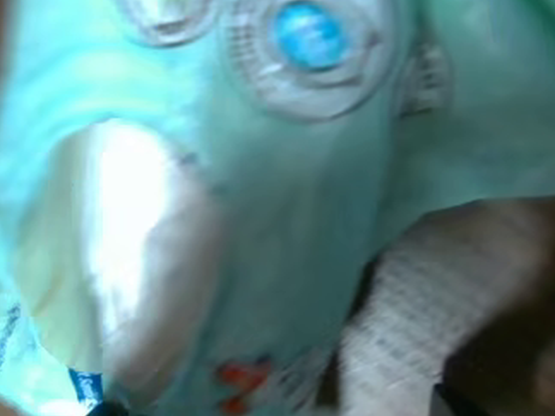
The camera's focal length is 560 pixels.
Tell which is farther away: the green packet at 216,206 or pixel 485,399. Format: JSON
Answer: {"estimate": "pixel 485,399"}
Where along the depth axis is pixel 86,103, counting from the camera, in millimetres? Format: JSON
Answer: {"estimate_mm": 73}
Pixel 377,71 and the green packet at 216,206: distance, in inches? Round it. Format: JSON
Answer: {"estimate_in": 1}
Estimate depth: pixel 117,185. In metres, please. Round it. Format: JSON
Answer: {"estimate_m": 0.07}
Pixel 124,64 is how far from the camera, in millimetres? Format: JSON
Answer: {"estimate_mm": 69}
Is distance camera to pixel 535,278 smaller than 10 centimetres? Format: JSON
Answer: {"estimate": true}
